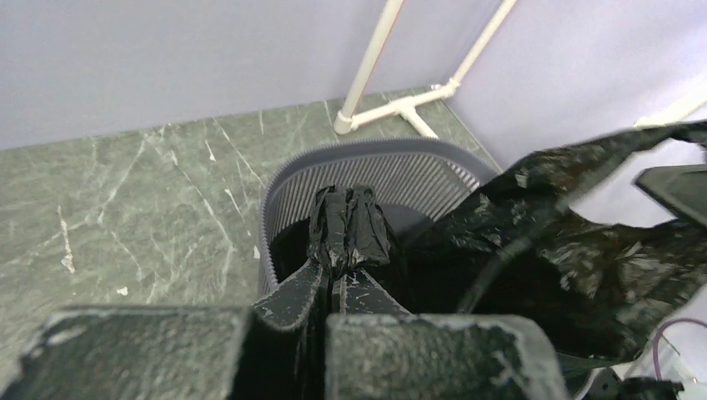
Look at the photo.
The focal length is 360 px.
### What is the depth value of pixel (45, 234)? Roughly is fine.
0.47 meters

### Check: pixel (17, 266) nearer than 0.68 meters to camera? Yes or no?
Yes

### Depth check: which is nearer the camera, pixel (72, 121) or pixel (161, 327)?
Pixel (161, 327)

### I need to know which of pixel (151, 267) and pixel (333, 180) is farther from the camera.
Pixel (151, 267)

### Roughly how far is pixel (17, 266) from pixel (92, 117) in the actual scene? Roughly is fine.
0.24 meters

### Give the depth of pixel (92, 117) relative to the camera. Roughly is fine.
0.55 meters

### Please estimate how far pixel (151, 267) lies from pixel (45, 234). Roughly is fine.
0.14 meters

